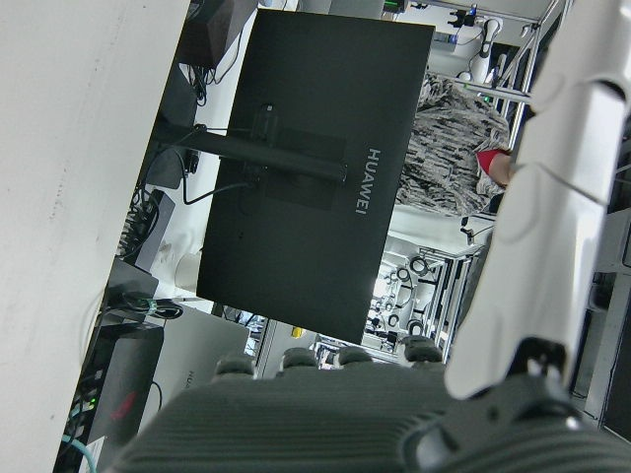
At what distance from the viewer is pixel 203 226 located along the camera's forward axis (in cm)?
107.2

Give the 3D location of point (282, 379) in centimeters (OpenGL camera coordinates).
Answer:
(-0.8, -3.2, -10.6)

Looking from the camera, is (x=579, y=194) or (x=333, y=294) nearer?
(x=579, y=194)

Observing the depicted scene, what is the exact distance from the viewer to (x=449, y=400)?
0.304 ft

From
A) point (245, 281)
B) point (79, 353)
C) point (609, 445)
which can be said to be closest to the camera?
point (609, 445)

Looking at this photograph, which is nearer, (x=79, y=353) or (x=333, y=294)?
(x=79, y=353)

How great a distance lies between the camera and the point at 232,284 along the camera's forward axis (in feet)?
2.675

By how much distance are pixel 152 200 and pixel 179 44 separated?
0.843 feet

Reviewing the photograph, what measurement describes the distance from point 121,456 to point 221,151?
65.5 centimetres

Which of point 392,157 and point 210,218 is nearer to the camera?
point 392,157

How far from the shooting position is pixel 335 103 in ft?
2.480

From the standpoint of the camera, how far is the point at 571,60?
8.9 centimetres

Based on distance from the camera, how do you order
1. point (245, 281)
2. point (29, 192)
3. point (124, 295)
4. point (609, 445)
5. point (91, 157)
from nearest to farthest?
point (609, 445)
point (29, 192)
point (91, 157)
point (124, 295)
point (245, 281)

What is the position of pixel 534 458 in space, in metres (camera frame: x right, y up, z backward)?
(0.034, -0.034, -0.071)

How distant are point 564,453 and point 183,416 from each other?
70 millimetres

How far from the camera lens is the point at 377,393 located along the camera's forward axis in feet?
0.318

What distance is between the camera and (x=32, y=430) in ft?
1.730

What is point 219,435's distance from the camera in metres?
0.089

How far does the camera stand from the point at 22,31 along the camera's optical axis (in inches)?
15.20

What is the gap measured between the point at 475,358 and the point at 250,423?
4.5cm

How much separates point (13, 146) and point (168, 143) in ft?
1.041

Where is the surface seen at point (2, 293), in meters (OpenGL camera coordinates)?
(-0.300, -0.051, -0.435)

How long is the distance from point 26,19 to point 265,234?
46.7 centimetres
